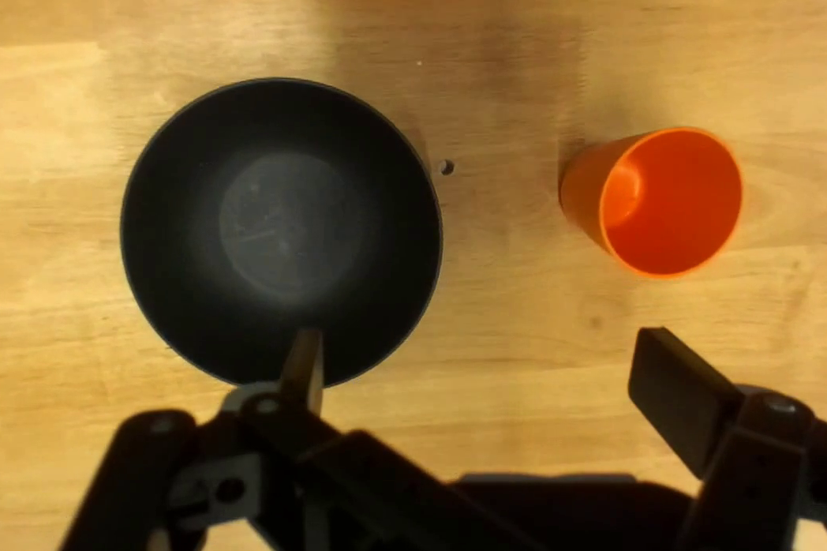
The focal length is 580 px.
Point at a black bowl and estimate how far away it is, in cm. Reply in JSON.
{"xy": [280, 214], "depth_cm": 37.2}
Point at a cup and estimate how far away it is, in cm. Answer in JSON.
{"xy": [652, 184], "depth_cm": 37.4}
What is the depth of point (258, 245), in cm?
37.6
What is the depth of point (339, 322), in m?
0.374
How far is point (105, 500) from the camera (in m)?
0.088
